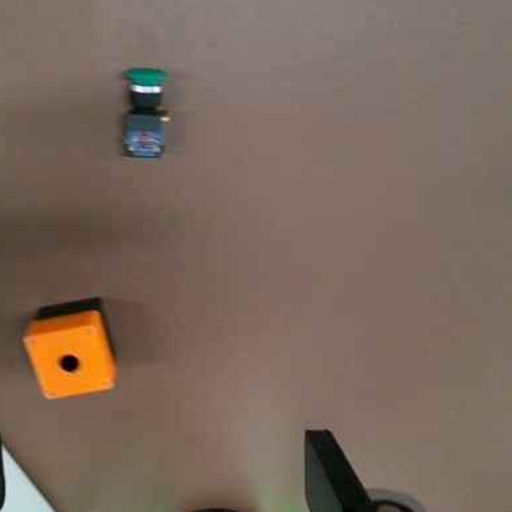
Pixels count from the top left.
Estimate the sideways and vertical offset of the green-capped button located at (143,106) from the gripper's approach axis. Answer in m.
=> Left by 0.027 m / up by 0.158 m
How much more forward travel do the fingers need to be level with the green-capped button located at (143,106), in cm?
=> Around 32.9 cm
